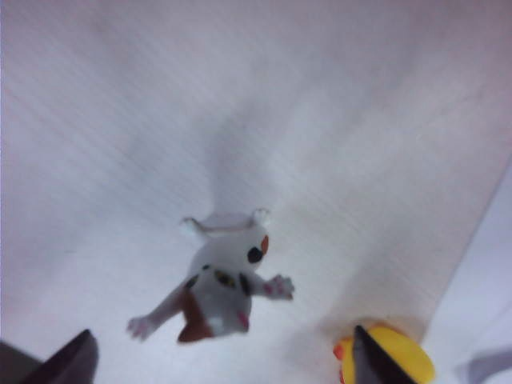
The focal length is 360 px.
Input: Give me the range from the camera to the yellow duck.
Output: Along the camera's viewing axis, the yellow duck is 5.9 inches out.
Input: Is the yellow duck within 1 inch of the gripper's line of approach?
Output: no
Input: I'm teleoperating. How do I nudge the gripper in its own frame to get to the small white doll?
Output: Relative to the gripper's fingertips, the small white doll is positioned 0.1 inches to the left, 0.3 inches up and 0.1 inches forward.
